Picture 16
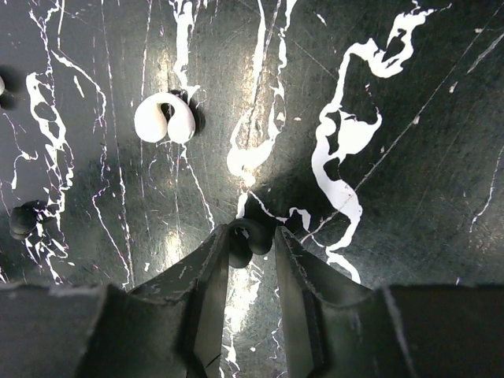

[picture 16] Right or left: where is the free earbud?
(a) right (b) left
b
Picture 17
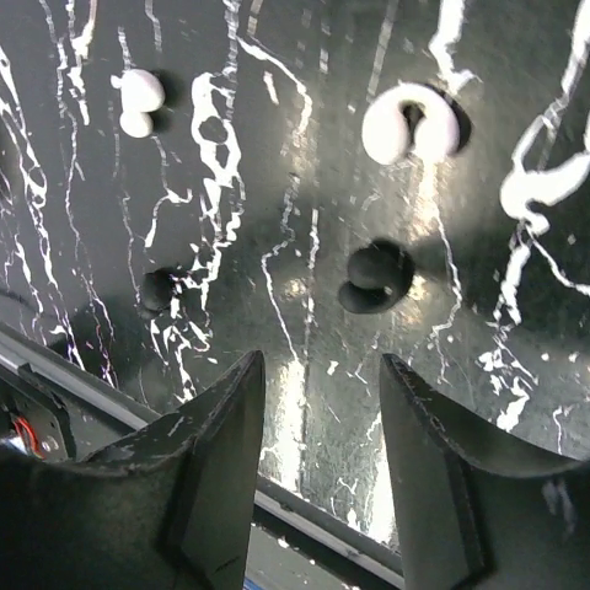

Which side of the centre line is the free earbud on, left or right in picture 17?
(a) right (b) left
a
